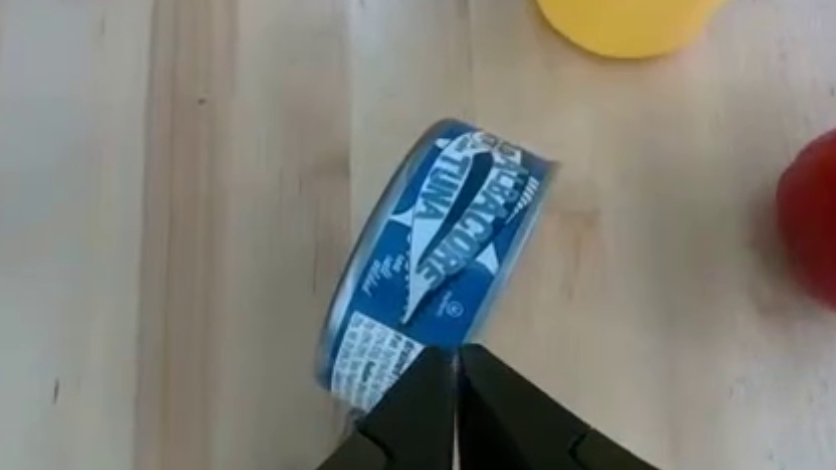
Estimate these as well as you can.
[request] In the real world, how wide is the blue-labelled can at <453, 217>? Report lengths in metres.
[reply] My estimate is 0.033 metres.
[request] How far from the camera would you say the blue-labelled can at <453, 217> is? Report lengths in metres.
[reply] The depth is 0.146 metres.
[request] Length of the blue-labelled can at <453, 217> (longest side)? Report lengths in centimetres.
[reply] About 7.5 centimetres.
